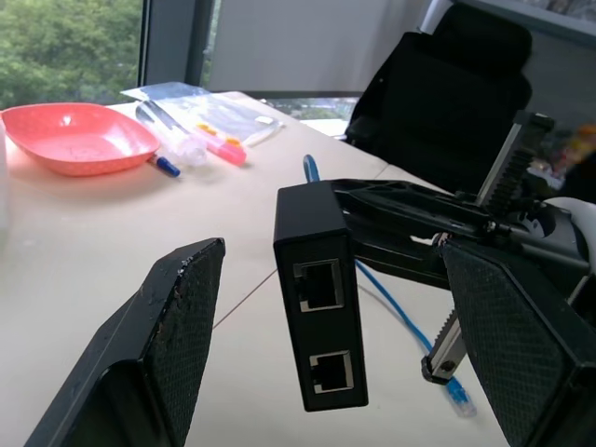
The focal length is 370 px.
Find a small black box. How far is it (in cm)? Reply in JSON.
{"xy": [317, 308], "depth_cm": 9.8}
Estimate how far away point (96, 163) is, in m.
0.395
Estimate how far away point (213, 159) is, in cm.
51.7
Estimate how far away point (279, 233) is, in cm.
9.7
